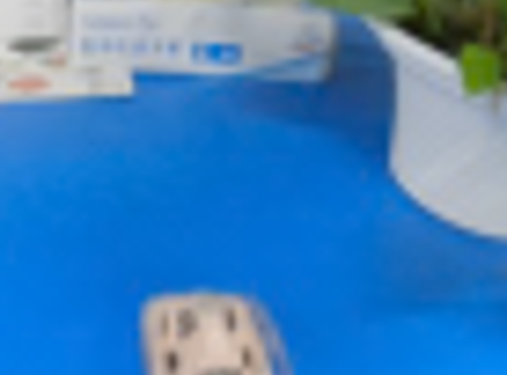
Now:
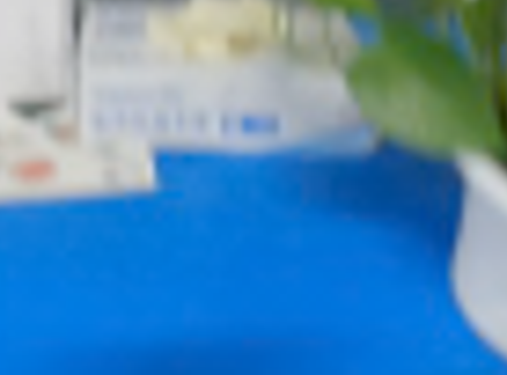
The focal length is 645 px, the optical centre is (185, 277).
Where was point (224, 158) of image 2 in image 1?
[193, 78]
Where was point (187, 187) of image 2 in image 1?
[161, 99]
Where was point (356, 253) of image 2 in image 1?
[305, 146]
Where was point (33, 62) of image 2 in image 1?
[32, 9]
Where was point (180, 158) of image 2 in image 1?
[155, 78]
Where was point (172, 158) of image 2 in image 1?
[148, 78]
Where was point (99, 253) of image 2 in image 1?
[82, 137]
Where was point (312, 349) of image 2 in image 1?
[262, 203]
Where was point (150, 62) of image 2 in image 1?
out of view
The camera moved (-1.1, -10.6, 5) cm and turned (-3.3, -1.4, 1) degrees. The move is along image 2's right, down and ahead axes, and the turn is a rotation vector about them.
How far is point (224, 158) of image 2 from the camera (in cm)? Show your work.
In image 1: (193, 78)
Lens distortion: too large to triangulate
Depth by eye ~ 45.9 cm
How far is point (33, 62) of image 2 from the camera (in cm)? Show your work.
In image 1: (32, 9)
Lens distortion: too large to triangulate
Depth by eye ~ 48.2 cm
